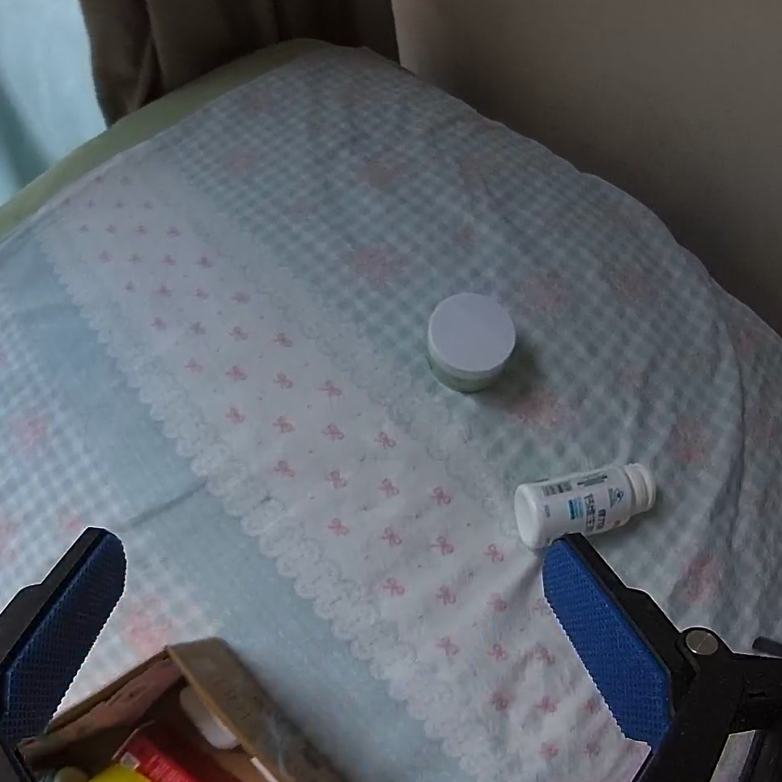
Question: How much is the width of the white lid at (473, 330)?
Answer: 7 cm.

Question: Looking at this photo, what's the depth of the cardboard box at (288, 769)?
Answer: 23 cm.

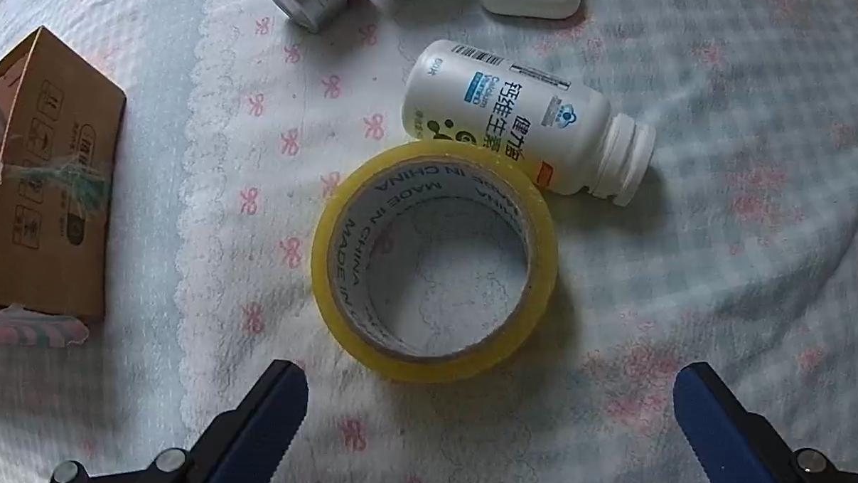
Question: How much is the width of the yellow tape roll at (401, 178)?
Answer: 9 cm.

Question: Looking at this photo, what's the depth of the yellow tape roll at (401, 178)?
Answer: 18 cm.

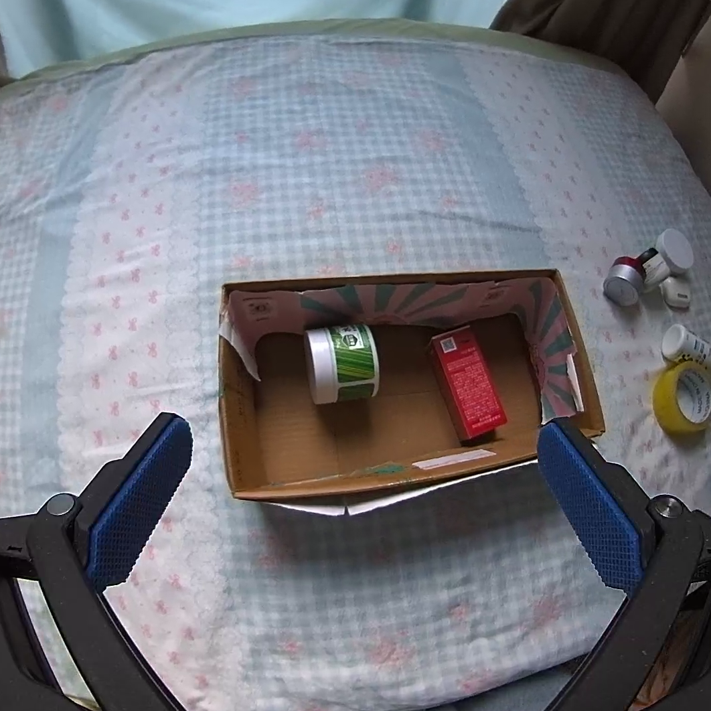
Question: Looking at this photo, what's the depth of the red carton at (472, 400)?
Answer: 37 cm.

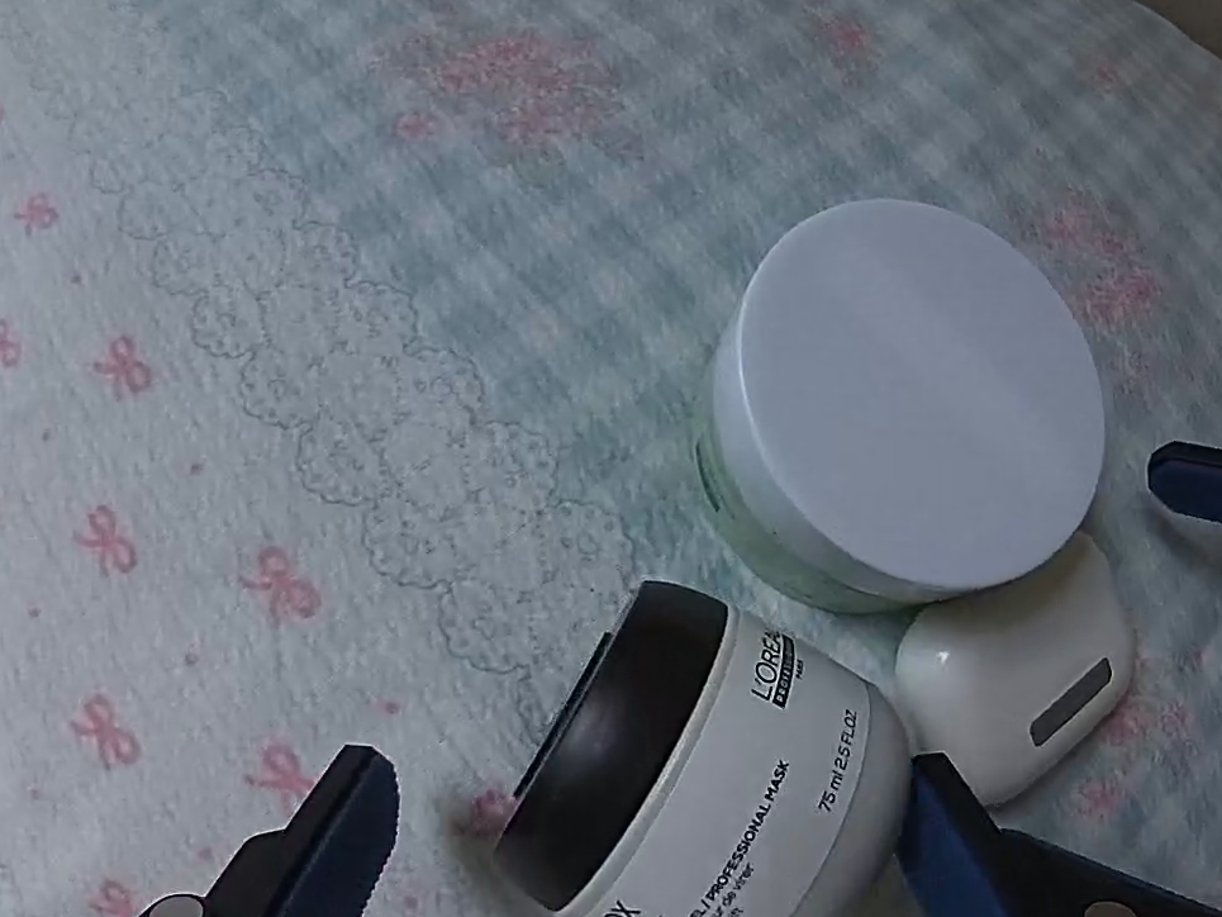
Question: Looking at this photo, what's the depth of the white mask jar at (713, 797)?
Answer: 9 cm.

